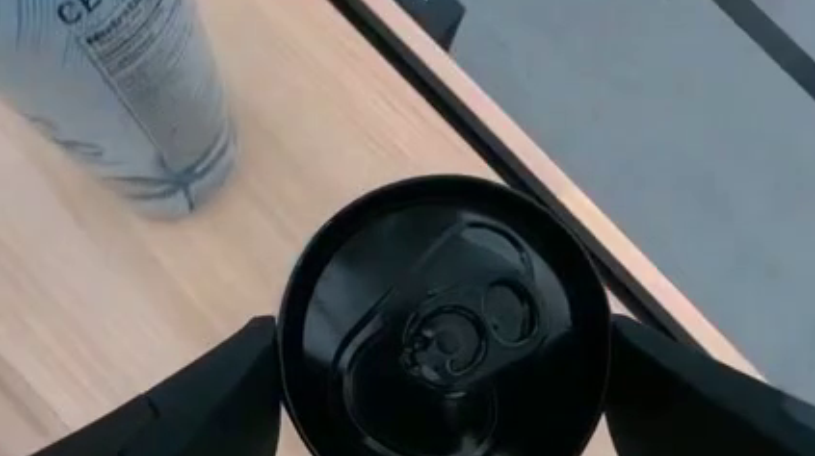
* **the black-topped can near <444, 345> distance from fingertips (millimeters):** 10
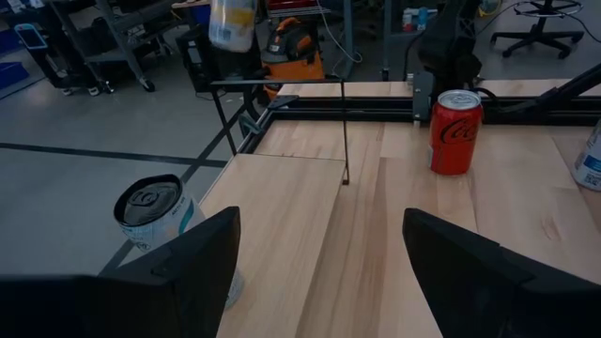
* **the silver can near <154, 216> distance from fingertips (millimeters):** 166
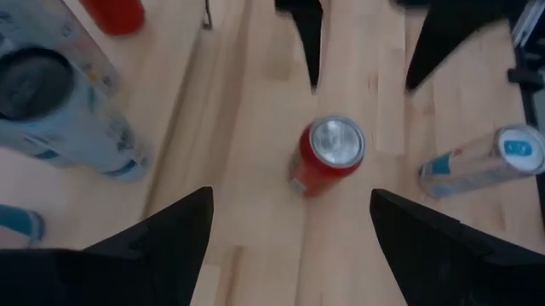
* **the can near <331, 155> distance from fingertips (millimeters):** 154
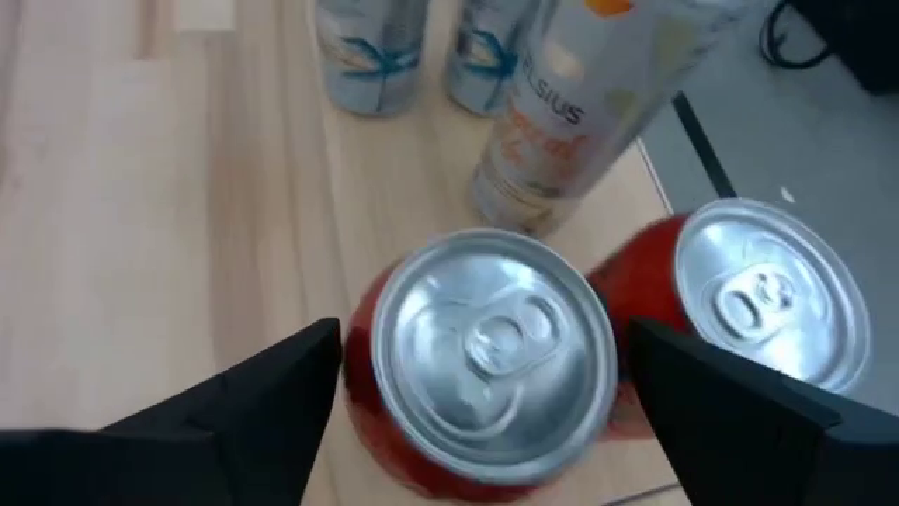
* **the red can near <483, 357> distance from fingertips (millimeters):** 16
